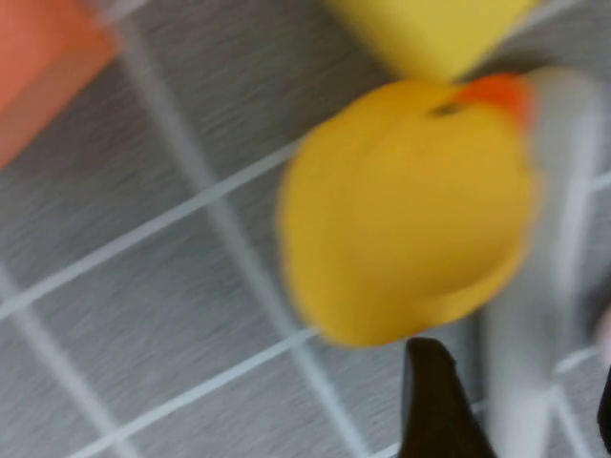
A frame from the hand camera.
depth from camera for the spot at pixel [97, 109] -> Estimated at 5.4 inches.
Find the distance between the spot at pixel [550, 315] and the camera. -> It's 5.8 inches away.
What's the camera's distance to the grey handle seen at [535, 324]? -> Maybe 5.8 inches.
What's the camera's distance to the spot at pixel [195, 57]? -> 5.3 inches or so.
